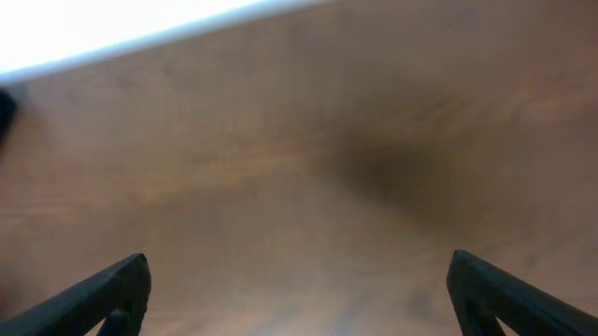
Now determine: the surface at (x=259, y=287) or the surface at (x=317, y=150), which is farther from the camera?
surface at (x=317, y=150)
In this image, which is closer: the surface at (x=172, y=207) or the surface at (x=324, y=241)?
surface at (x=324, y=241)
Depth of the surface at (x=242, y=60) minus depth of the surface at (x=591, y=236)? (Unit: inches) Leave out the unit.
8.3
